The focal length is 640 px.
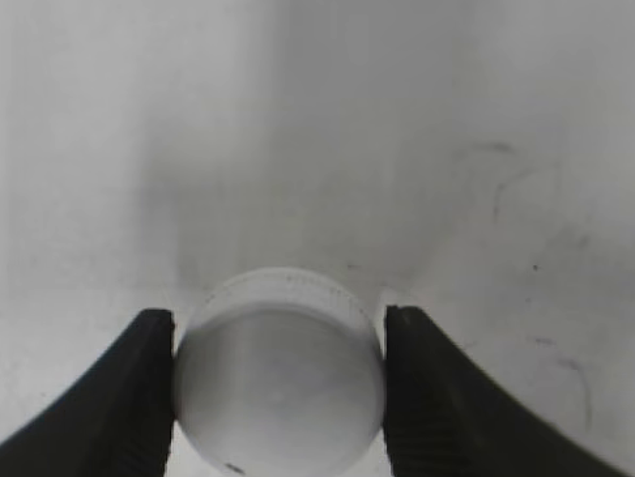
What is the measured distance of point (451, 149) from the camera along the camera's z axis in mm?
127

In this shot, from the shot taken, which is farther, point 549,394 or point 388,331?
point 549,394

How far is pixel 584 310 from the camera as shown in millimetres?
134

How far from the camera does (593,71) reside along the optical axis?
124 mm

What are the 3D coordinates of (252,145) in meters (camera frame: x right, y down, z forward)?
(-0.013, -0.019, 0.127)

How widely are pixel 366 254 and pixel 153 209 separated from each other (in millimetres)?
45

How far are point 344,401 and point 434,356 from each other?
21 mm

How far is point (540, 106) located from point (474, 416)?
0.222 ft

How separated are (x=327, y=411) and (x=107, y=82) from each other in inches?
2.96

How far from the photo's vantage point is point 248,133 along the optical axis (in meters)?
0.126

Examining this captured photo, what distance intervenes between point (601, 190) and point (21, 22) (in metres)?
0.118

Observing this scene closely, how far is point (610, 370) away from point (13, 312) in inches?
4.92

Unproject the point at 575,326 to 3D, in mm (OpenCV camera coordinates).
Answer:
(52, 18, 135)

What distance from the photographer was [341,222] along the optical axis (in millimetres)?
130

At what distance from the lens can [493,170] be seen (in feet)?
0.420

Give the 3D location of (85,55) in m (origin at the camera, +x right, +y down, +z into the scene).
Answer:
(-0.045, -0.036, 0.123)

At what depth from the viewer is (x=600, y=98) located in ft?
0.410

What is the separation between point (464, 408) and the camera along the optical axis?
8.5 cm

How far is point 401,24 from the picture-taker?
0.122 metres
